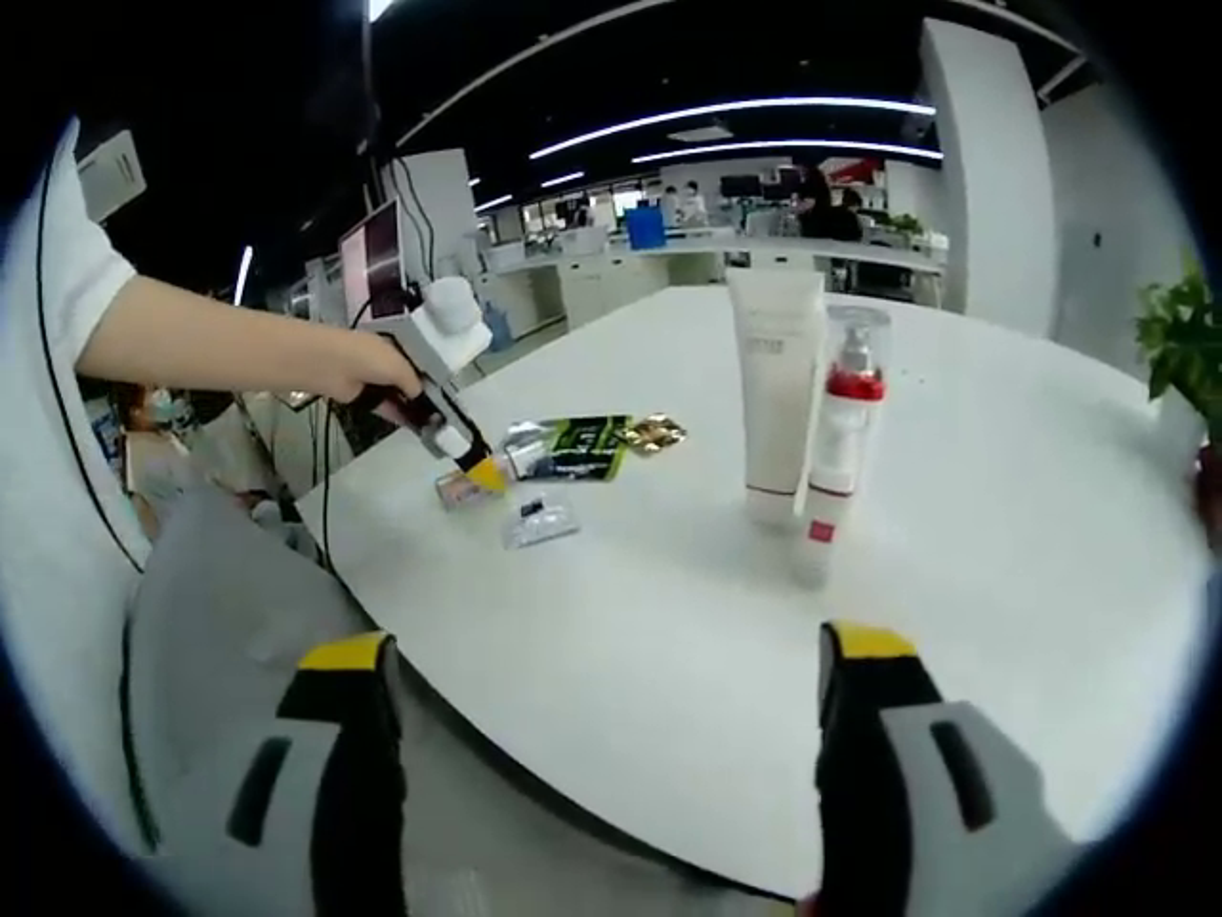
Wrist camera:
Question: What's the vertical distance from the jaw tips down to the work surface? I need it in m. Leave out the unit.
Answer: 0.104

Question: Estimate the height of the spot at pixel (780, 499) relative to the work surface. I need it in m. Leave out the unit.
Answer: 0.026

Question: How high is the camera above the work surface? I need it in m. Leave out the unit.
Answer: 0.220

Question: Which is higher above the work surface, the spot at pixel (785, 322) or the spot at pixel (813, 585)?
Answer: spot at pixel (785, 322)

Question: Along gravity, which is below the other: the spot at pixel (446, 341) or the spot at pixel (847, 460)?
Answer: spot at pixel (847, 460)

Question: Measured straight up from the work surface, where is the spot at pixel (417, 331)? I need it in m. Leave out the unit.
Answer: 0.178

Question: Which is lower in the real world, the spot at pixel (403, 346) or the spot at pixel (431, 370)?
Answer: spot at pixel (431, 370)

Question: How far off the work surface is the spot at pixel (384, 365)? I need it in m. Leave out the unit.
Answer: 0.165

